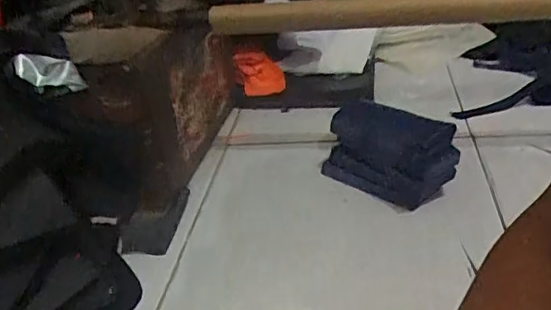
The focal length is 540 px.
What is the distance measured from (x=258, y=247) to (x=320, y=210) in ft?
0.337

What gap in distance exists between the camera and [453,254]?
700 mm

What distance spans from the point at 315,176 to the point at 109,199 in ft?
0.981

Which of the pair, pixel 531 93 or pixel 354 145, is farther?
pixel 531 93

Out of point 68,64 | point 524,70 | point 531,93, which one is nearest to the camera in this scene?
point 68,64

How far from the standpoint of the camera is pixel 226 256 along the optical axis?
0.718m

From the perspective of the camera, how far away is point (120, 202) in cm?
74.1

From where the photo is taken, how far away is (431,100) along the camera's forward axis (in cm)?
120.1

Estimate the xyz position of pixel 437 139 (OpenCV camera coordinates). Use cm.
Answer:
(21.2, -2.0, 71.1)

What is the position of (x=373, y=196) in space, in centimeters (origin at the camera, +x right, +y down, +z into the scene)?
(13.6, 5.8, 75.6)

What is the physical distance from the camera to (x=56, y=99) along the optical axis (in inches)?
25.68

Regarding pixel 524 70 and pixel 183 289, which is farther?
pixel 524 70

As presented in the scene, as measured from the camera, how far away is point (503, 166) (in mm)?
785

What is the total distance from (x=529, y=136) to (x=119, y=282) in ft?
2.138

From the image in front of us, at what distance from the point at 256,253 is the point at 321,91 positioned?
1.467 ft

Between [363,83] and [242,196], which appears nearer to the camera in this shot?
[242,196]

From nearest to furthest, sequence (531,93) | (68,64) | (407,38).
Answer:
(68,64), (531,93), (407,38)

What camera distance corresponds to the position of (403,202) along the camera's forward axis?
74.4 cm

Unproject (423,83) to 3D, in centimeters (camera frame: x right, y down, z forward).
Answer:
(31.9, -15.4, 117.1)

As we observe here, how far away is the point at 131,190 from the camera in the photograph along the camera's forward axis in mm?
740

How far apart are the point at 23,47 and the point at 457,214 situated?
589 millimetres

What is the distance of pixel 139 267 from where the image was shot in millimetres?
672

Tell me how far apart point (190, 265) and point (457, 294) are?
1.089ft
